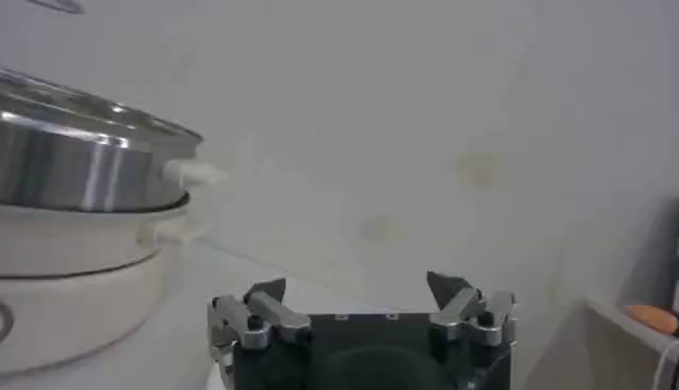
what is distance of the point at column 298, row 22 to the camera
~61.4 centimeters
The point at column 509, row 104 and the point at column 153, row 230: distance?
~59.4 centimeters
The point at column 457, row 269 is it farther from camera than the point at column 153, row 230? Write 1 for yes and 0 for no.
1
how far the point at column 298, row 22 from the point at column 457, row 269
~54.6 centimeters
